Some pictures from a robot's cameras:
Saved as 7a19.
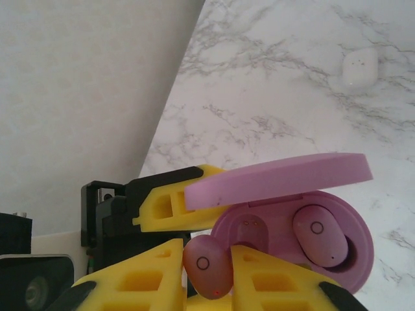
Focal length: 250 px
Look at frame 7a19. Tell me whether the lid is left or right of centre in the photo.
Right

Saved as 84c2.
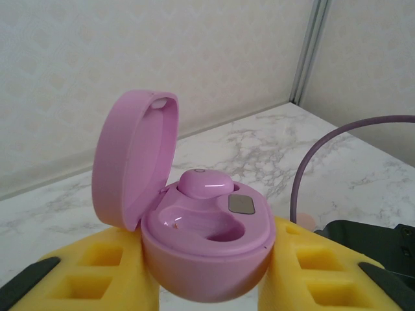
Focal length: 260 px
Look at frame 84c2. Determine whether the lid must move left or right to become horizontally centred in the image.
Right

